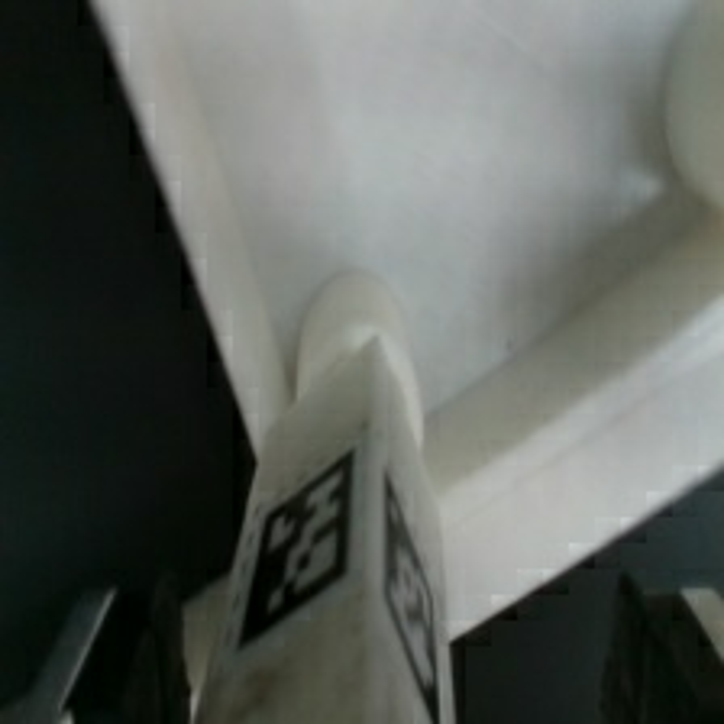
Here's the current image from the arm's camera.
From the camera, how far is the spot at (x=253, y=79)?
13.4 cm.
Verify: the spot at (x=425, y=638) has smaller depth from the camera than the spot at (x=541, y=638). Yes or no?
Yes.
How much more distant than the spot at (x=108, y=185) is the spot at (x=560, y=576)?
4.0 cm.
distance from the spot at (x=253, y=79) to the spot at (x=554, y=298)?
9.4 cm.
